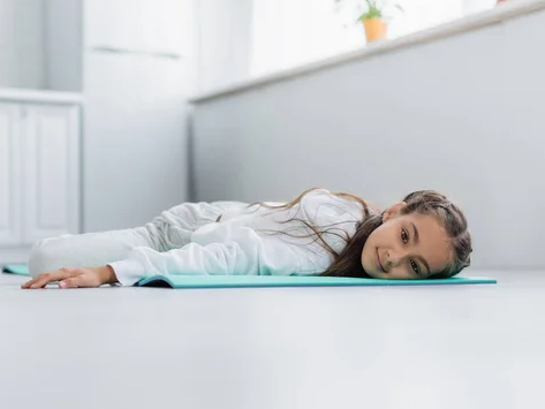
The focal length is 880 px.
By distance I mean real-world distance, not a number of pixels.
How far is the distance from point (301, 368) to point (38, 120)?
154 inches

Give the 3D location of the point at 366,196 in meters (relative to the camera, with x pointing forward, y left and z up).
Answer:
(3.44, -0.37, 0.03)

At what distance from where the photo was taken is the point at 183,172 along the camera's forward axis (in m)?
4.91

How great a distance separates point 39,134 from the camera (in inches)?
174

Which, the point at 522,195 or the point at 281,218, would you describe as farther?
the point at 522,195

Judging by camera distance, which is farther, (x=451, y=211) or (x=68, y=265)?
(x=68, y=265)

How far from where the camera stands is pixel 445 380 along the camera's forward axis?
0.68 meters

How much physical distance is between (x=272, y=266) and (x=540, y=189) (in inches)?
41.2

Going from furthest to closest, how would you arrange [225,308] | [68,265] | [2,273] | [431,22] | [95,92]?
[95,92] → [431,22] → [2,273] → [68,265] → [225,308]

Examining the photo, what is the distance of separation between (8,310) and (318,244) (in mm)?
928

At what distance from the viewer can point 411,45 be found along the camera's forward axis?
3222mm

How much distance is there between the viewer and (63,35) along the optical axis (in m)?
4.87

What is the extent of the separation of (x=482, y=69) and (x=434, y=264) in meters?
1.16

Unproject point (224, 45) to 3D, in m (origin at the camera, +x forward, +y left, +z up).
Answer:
(5.04, 0.28, 0.91)

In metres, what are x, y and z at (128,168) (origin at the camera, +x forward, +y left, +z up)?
(4.75, 0.78, 0.19)

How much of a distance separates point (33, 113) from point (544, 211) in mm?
2691

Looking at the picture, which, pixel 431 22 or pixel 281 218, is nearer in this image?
pixel 281 218

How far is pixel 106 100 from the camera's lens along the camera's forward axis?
4.67 meters

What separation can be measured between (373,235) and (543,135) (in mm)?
939

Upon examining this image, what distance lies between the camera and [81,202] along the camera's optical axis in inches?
182

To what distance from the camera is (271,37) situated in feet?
15.6

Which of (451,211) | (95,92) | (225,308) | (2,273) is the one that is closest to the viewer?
(225,308)

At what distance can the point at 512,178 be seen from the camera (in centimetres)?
279
